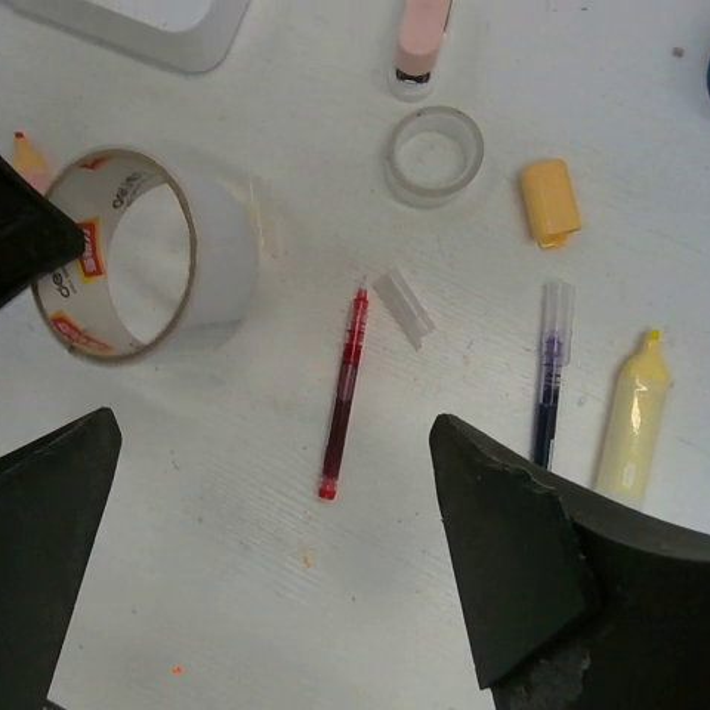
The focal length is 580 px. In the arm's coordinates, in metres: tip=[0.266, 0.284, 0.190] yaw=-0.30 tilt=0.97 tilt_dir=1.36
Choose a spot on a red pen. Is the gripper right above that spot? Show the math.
Red pen: pixel (342, 392)
Going straight down, the gripper lands at: (324, 417)
Error right in the image ≈ 0.010 m
Error up in the image ≈ 0.014 m
Image right, in the arm's axes = (cos(yaw), sin(yaw)) = (cos(-0.30), sin(-0.30)) = (0.955, -0.296)
Image up, in the arm's axes = (-sin(yaw), cos(yaw)) = (0.296, 0.955)
Move = error right × image right + error up × image up = 0.010 × (0.955, -0.296) + 0.014 × (0.296, 0.955) = (0.014, 0.010) m
Goal = tip + move = (0.266, 0.284) + (0.014, 0.010) = (0.280, 0.294) m
Length of the move = √(0.014² + 0.010²) = 0.017 m
Lined up (within 0.02 m)? 0.017 < 0.02, so yes
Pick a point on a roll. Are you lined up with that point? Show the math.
Roll: pixel (172, 252)
Going straight down, the gripper lands at: (324, 417)
Error right in the image ≈ -0.089 m
Error up in the image ≈ 0.094 m
Image right, in the arm's axes = (cos(yaw), sin(yaw)) = (cos(-0.30), sin(-0.30)) = (0.955, -0.296)
Image up, in the arm's axes = (-sin(yaw), cos(yaw)) = (0.296, 0.955)
Move = error right × image right + error up × image up = -0.089 × (0.955, -0.296) + 0.094 × (0.296, 0.955) = (-0.057, 0.116) m
Goal = tip + move = (0.266, 0.284) + (-0.057, 0.116) = (0.209, 0.400) m
Length of the move = √((-0.057)² + 0.116²) = 0.129 m
Lined up (within 0.02 m)? 0.129 ≥ 0.02, so no
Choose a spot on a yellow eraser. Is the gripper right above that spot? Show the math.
Yellow eraser: pixel (549, 200)
Going straight down, the gripper lands at: (324, 417)
Error right in the image ≈ 0.118 m
Error up in the image ≈ 0.113 m
Image right, in the arm's axes = (cos(yaw), sin(yaw)) = (cos(-0.30), sin(-0.30)) = (0.955, -0.296)
Image up, in the arm's axes = (-sin(yaw), cos(yaw)) = (0.296, 0.955)
Move = error right × image right + error up × image up = 0.118 × (0.955, -0.296) + 0.113 × (0.296, 0.955) = (0.146, 0.073) m
Goal = tip + move = (0.266, 0.284) + (0.146, 0.073) = (0.412, 0.357) m
Length of the move = √(0.146² + 0.073²) = 0.163 m
Lined up (within 0.02 m)? 0.163 ≥ 0.02, so no
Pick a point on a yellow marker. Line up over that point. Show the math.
Yellow marker: pixel (635, 414)
Going straight down, the gripper lands at: (324, 417)
Error right in the image ≈ 0.161 m
Error up in the image ≈ 0.003 m
Image right, in the arm's axes = (cos(yaw), sin(yaw)) = (cos(-0.30), sin(-0.30)) = (0.955, -0.296)
Image up, in the arm's axes = (-sin(yaw), cos(yaw)) = (0.296, 0.955)
Move = error right × image right + error up × image up = 0.161 × (0.955, -0.296) + 0.003 × (0.296, 0.955) = (0.155, -0.045) m
Goal = tip + move = (0.266, 0.284) + (0.155, -0.045) = (0.421, 0.239) m
Length of the move = √(0.155² + (-0.045)²) = 0.161 m
Already lined up (within 0.02 m)? 0.161 ≥ 0.02, so no
